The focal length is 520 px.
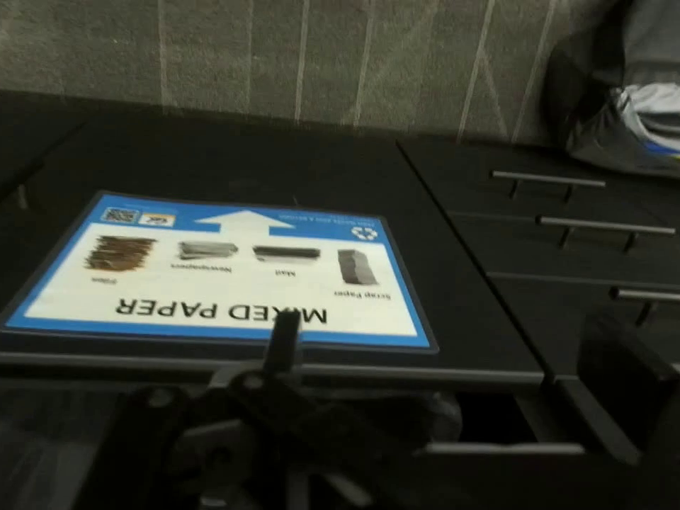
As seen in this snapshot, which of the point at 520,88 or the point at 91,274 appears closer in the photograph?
the point at 91,274

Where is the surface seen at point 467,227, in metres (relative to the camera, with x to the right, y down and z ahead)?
(0.144, -0.032, 0.585)

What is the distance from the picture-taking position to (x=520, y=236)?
0.58 meters

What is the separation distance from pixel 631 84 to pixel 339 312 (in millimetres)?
661

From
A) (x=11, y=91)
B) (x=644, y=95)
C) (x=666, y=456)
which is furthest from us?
(x=11, y=91)

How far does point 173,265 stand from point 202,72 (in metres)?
0.58

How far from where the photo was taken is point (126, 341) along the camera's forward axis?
33.5cm

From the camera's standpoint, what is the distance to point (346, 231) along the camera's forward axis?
1.734 ft

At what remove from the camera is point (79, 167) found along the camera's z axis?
58.6 cm

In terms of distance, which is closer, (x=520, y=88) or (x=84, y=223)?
(x=84, y=223)

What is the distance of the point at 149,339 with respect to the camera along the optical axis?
13.36 inches

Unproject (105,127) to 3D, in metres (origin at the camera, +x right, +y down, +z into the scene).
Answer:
(-0.328, -0.179, 0.732)

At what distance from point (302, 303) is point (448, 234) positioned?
22.4 centimetres

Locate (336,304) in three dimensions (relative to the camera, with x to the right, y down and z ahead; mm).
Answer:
(-3, 39, 405)

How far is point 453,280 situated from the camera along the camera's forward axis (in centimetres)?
46.6

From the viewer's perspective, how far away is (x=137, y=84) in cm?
89.6

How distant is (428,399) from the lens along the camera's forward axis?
393mm

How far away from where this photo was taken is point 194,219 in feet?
1.66

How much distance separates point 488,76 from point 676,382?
927 mm

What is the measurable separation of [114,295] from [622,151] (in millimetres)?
787

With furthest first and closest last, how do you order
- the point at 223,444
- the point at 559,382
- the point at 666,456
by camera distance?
1. the point at 559,382
2. the point at 223,444
3. the point at 666,456

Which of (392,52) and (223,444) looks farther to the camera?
(392,52)

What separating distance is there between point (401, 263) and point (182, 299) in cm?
20.0
